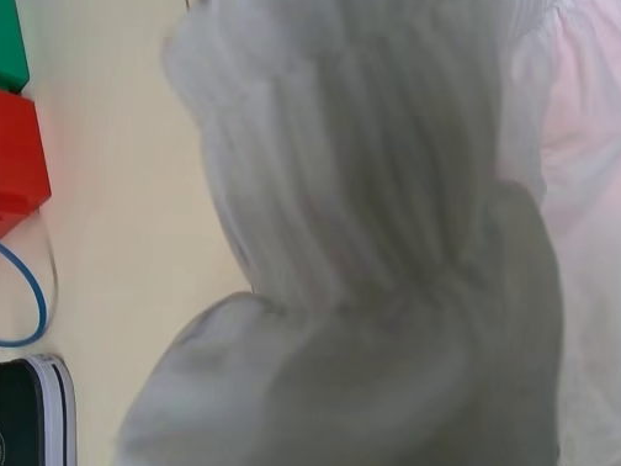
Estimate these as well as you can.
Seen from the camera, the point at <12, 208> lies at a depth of 16.9 inches.
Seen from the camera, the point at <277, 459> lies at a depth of 4.6 inches.
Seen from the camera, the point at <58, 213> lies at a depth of 17.0 inches.
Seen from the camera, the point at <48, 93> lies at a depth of 18.0 inches.
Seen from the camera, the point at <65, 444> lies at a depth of 15.2 inches.
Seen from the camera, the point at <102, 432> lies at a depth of 14.7 inches.
